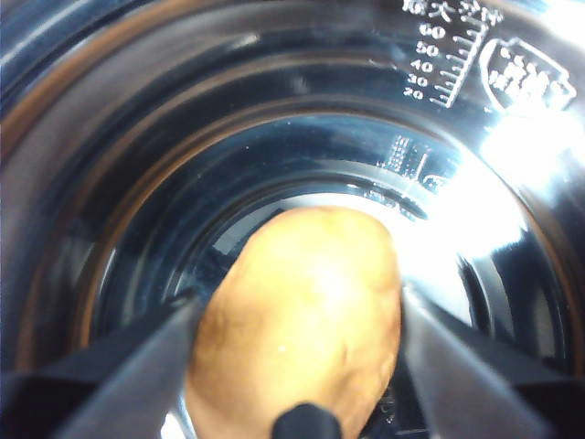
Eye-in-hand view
Looking at the spot at pixel (x=532, y=37) and the spot at pixel (x=450, y=168), the camera sits closer to the spot at pixel (x=532, y=37).
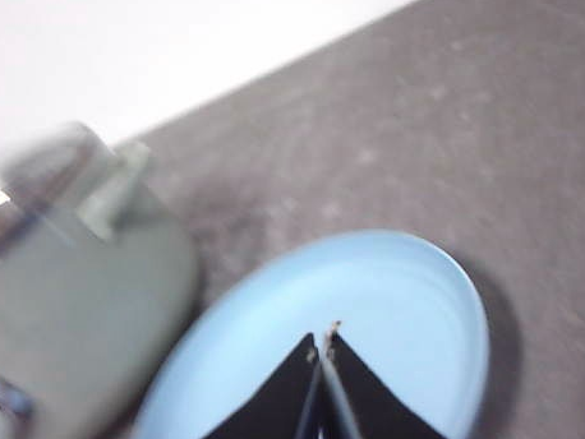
Looking at the spot at pixel (x=459, y=433) and the spot at pixel (x=144, y=68), the camera sits closer to the spot at pixel (x=459, y=433).
